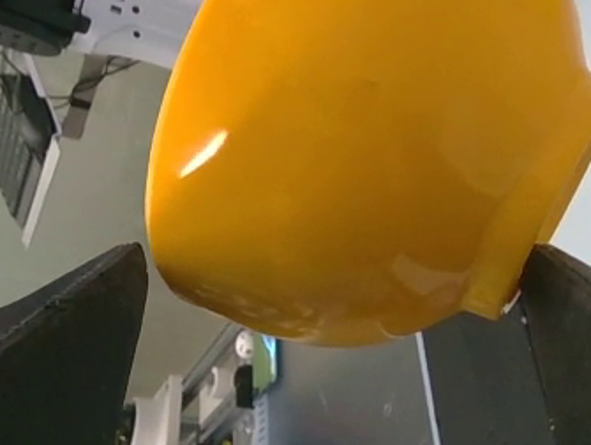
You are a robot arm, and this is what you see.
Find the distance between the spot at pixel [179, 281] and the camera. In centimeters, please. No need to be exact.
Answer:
13
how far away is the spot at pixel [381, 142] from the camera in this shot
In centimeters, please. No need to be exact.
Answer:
11
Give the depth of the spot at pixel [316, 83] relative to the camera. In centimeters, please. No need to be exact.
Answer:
11
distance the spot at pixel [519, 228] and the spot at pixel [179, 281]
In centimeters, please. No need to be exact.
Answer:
6
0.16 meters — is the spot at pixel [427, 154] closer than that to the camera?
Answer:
Yes
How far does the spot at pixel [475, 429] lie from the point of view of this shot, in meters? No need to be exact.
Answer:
0.52
